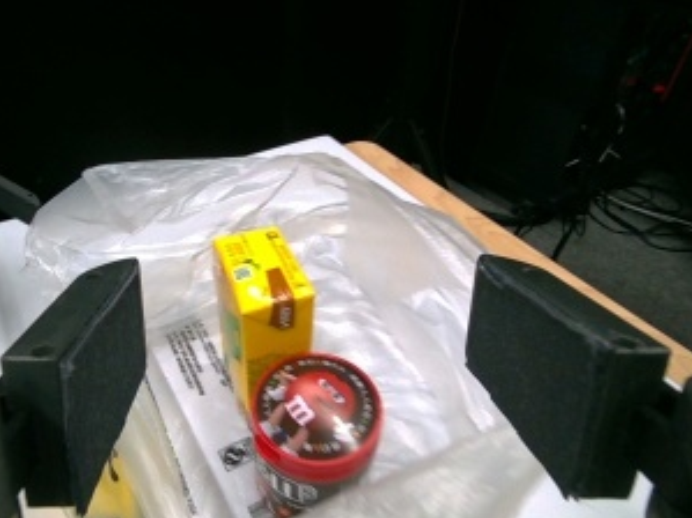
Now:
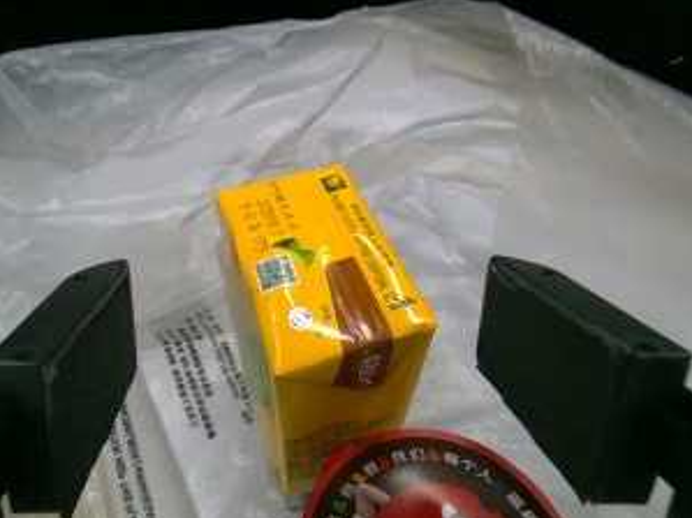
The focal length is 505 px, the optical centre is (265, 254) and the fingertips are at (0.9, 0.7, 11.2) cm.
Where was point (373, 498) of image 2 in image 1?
[288, 378]
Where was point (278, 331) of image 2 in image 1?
[243, 296]
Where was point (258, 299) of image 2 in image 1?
[233, 284]
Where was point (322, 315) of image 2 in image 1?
[263, 290]
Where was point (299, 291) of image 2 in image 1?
[253, 281]
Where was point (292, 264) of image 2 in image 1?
[250, 270]
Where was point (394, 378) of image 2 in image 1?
[298, 323]
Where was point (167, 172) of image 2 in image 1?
[184, 230]
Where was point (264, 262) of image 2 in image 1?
[237, 269]
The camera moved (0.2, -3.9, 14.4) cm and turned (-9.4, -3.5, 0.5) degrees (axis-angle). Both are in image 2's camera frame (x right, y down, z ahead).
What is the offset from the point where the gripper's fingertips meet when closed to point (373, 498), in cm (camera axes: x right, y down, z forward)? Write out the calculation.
In image 1: (288, 378)
Lens distortion: small
Without the rotation = (288, 378) rotated by (9.4, 3.5, -0.5) degrees = (319, 293)
Disparity in y = 293 − 498 = -205 px
Pixels from centre = 293 − 254 = 39 px
Depth = (focal length × move down − pixels from centre × move ahead) ÷ disparity = (505 × (-3.9) − 39 × 14.4) ÷ (-205) = (-1969.5 − 561.6) ÷ (-205) = -2531.1 ÷ (-205) = 12.3 cm
Right of the camera = (x − centre x) × depth ÷ focal length = (373 − 265) × 12.3 ÷ 505 = 2.6 cm
Down from the camera = (y − centre y) × depth ÷ focal length = (498 − 254) × 12.3 ÷ 505 = 5.9 cm
Offset = (right, down, depth) − fingertips = (2.6, 5.9, 12.3) − (0.9, 0.7, 11.2) = (1.7, 5.2, 1.1) cm
Would the fingertips close on that exact spot? no
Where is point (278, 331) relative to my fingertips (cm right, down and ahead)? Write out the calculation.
In image 1: (243, 296)
Lens distortion: small
Without the rotation = (243, 296) rotated by (9.4, 3.5, -0.5) degrees = (274, 213)
Disparity in y = 213 − 331 = -118 px
Pixels from centre = 213 − 254 = -41 px
Depth = (focal length × move down − pixels from centre × move ahead) ÷ disparity = (505 × (-3.9) − (-41) × 14.4) ÷ (-118) = (-1969.5 − (-590.4)) ÷ (-118) = -1379.1 ÷ (-118) = 11.7 cm
Right of the camera = (x − centre x) × depth ÷ focal length = (278 − 265) × 11.7 ÷ 505 = 0.3 cm
Down from the camera = (y − centre y) × depth ÷ focal length = (331 − 254) × 11.7 ÷ 505 = 1.8 cm
Offset = (right, down, depth) − fingertips = (0.3, 1.8, 11.7) − (0.9, 0.7, 11.2) = (-0.6, 1.1, 0.5) cm
Would the fingertips close on that exact spot? maybe
